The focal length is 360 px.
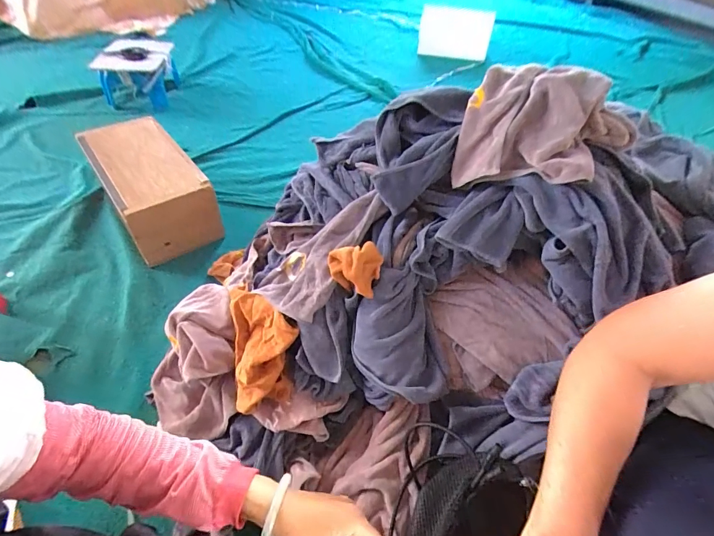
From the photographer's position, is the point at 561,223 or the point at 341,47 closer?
the point at 561,223

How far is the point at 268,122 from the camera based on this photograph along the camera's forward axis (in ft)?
4.647

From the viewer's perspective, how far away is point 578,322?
19.16 inches

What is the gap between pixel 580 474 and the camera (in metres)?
0.339

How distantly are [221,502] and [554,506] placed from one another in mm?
313

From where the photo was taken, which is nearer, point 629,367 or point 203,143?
point 629,367

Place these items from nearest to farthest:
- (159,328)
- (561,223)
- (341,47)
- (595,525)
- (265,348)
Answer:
(595,525)
(561,223)
(265,348)
(159,328)
(341,47)

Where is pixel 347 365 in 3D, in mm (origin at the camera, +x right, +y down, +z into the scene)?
(-15, 148, 552)

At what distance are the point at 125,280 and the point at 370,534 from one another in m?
0.786

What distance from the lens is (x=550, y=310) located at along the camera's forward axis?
49.7cm

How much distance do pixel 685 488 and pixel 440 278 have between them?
324mm

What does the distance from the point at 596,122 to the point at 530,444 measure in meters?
0.404

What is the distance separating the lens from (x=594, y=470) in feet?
1.101

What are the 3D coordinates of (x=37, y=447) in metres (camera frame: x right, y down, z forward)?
(-0.243, 0.136, 0.277)

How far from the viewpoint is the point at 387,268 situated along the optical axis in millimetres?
508

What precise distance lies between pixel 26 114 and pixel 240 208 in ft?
3.083

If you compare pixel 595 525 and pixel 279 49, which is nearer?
pixel 595 525

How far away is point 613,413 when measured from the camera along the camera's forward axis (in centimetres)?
34.3

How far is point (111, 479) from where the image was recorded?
0.340m

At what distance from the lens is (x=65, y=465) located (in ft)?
1.028

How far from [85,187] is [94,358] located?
23.56 inches

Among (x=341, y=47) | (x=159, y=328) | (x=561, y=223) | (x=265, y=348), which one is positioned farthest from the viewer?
(x=341, y=47)

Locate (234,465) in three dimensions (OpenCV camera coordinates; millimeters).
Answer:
(-124, 201, 371)
